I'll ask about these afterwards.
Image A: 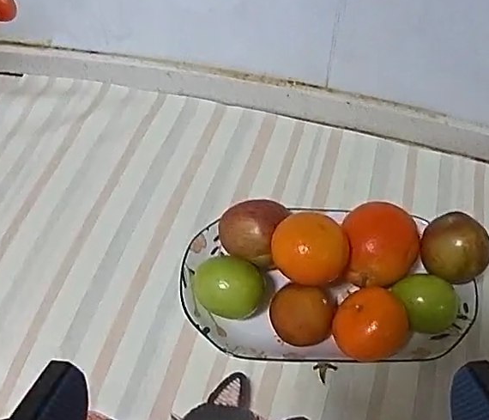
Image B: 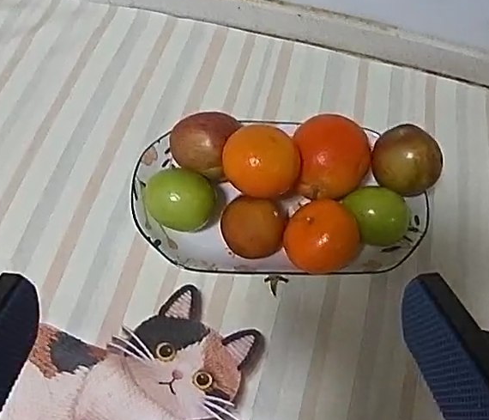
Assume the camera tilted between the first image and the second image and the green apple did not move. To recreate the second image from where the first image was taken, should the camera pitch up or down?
Down.
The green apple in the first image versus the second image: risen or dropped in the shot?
Dropped.
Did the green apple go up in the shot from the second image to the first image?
No.
